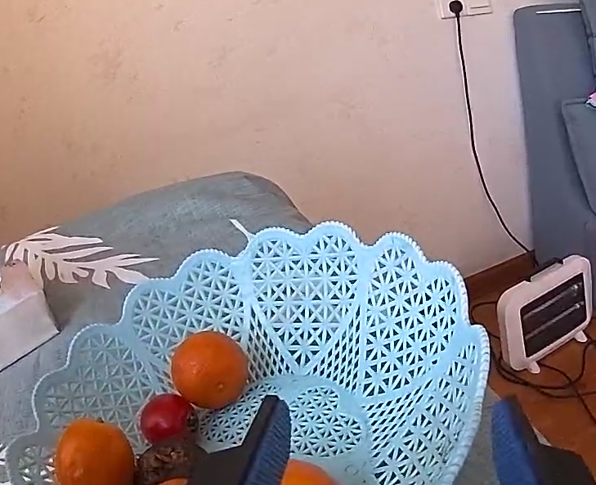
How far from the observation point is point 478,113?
1.348m

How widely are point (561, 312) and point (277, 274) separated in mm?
1155

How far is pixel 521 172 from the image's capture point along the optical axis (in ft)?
4.780

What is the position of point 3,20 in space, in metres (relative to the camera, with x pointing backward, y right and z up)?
(-0.933, -0.695, 0.510)

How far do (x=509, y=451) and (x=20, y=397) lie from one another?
331mm

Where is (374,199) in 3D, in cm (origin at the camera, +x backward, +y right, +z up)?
(-134.3, 20.5, 11.5)

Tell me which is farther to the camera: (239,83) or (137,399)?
(239,83)

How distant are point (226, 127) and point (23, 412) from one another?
37.80 inches

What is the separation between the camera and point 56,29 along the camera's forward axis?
98.2cm

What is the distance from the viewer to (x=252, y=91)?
1161mm

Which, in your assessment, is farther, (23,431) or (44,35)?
(44,35)

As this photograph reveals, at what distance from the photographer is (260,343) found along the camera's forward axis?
0.271 m

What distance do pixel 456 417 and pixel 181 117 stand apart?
1.093m

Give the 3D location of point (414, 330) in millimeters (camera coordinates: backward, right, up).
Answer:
(-213, 50, -38)

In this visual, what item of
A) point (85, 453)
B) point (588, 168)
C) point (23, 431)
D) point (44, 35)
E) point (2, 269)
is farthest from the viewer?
point (588, 168)

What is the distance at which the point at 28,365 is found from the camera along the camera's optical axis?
33.7 centimetres

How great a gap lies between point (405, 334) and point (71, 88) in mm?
1077

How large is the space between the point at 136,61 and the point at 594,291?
1.374 metres

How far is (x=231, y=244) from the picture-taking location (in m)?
0.438

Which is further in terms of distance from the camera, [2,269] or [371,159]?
[371,159]

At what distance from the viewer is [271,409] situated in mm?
106

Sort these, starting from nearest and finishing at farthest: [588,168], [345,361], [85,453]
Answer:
[85,453], [345,361], [588,168]

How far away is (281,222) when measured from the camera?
1.496ft
